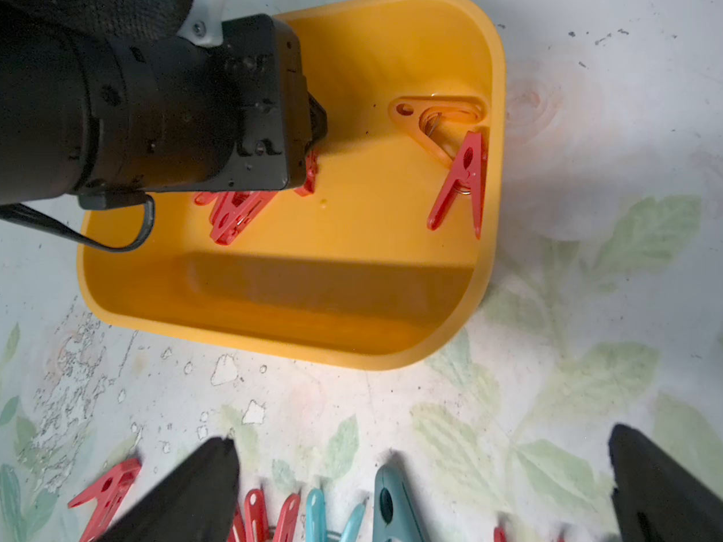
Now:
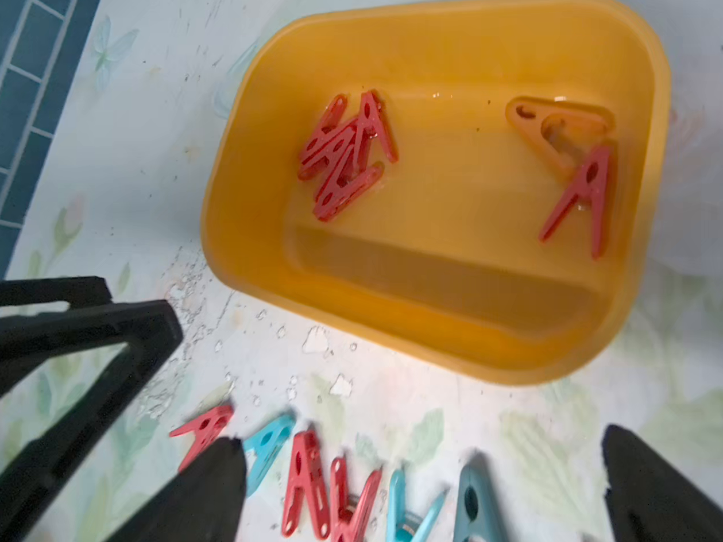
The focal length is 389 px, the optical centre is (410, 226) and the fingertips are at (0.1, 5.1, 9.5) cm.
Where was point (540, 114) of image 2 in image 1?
[417, 110]
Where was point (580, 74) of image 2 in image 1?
[447, 68]
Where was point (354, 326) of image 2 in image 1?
[262, 345]
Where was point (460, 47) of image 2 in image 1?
[333, 53]
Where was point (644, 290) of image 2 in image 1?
[527, 262]
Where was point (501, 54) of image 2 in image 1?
[373, 56]
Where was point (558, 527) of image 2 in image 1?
[474, 513]
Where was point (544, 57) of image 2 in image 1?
[411, 55]
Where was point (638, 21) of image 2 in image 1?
[474, 9]
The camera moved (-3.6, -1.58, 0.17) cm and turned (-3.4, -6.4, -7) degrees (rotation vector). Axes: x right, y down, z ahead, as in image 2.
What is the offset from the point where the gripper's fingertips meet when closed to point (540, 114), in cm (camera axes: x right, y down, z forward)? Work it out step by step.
In image 1: (417, 110)
Lens distortion: small
Corrected for the turn = (417, 110) rotated by (3.4, 6.4, 7) degrees = (477, 88)
Disparity in x = 477 - 540 = -63 px
Pixels from centre = 477 - 410 = 67 px
Depth = (focal length * move right - pixels from centre * move ahead) / disparity = (389 * (-3.6) - 67 * 0.17) / (-63) = (-1400.4 - 11.39) / (-63) = -1411.79 / (-63) = 22.4 cm
Right of the camera ≈ 7.4 cm
Down from the camera ≈ -6.0 cm
Offset = (right, down, depth) - fingertips = (7.4, -6.0, 22.4) - (0.1, 5.1, 9.5) = (7.3, -11.1, 12.9) cm
Between the fingers? no
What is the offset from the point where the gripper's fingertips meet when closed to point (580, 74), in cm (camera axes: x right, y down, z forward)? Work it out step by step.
In image 1: (447, 68)
Lens distortion: small
Corrected for the turn = (447, 68) rotated by (3.4, 6.4, 7) degrees = (515, 46)
Disparity in x = 515 - 580 = -65 px
Pixels from centre = 515 - 410 = 105 px
Depth = (focal length * move right - pixels from centre * move ahead) / disparity = (389 * (-3.6) - 105 * 0.17) / (-65) = (-1400.4 - 17.85) / (-65) = -1418.25 / (-65) = 21.8 cm
Right of the camera ≈ 9.5 cm
Down from the camera ≈ -8.0 cm
Offset = (right, down, depth) - fingertips = (9.5, -8.0, 21.8) - (0.1, 5.1, 9.5) = (9.4, -13.1, 12.3) cm
Between the fingers? no
